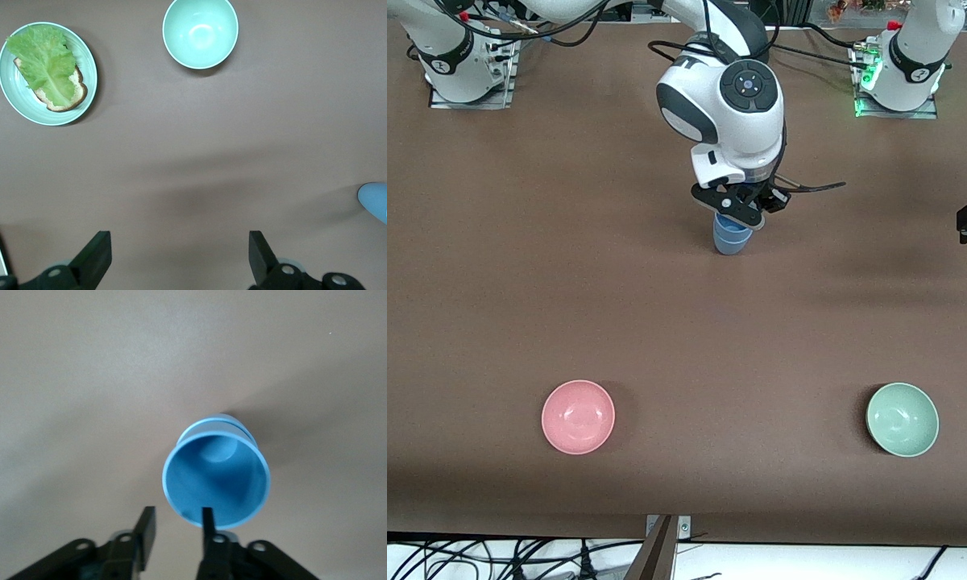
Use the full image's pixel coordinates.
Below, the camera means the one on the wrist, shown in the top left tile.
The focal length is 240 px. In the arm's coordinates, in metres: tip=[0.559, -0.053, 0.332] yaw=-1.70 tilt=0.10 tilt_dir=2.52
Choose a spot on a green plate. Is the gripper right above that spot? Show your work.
Green plate: pixel (92, 60)
Going straight down, the gripper lands at: (198, 148)
Error right in the image ~ -0.200 m
Error up in the image ~ 0.182 m
Image right, in the arm's axes = (cos(yaw), sin(yaw)) = (cos(-1.70), sin(-1.70)) = (-0.129, -0.992)
Image up, in the arm's axes = (-sin(yaw), cos(yaw)) = (0.992, -0.129)
Move = error right * image right + error up * image up = -0.200 * (-0.129, -0.992) + 0.182 * (0.992, -0.129) = (0.206, 0.175) m
Goal = tip + move = (0.559, -0.053) + (0.206, 0.175) = (0.765, 0.122) m
Length of the move = sqrt(0.206**2 + 0.175**2) = 0.270 m
Lined up (within 0.02 m)? 0.270 >= 0.02, so no
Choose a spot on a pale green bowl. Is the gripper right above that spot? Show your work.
Pale green bowl: pixel (199, 33)
Going straight down, the gripper lands at: (198, 148)
Error right in the image ~ 0.008 m
Error up in the image ~ 0.230 m
Image right, in the arm's axes = (cos(yaw), sin(yaw)) = (cos(-1.70), sin(-1.70)) = (-0.129, -0.992)
Image up, in the arm's axes = (-sin(yaw), cos(yaw)) = (0.992, -0.129)
Move = error right * image right + error up * image up = 0.008 * (-0.129, -0.992) + 0.230 * (0.992, -0.129) = (0.227, -0.038) m
Goal = tip + move = (0.559, -0.053) + (0.227, -0.038) = (0.786, -0.091) m
Length of the move = sqrt(0.227**2 + (-0.038)**2) = 0.230 m
Lined up (within 0.02 m)? 0.230 >= 0.02, so no
